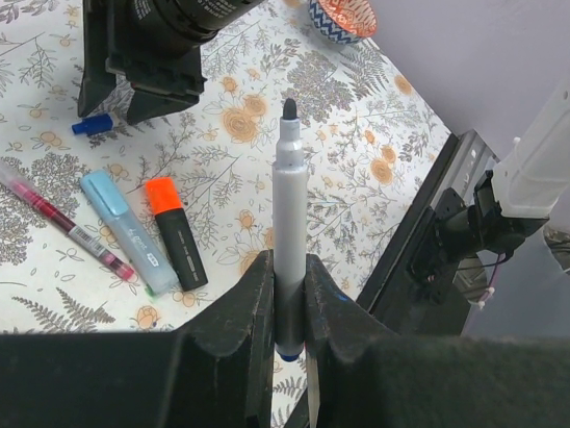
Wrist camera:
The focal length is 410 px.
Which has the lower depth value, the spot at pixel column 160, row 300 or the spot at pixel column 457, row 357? spot at pixel column 457, row 357
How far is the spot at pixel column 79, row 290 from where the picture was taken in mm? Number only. 319
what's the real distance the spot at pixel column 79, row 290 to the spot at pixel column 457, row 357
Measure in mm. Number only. 339
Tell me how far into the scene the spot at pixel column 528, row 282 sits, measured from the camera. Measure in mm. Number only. 673
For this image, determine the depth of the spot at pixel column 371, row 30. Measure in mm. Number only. 607
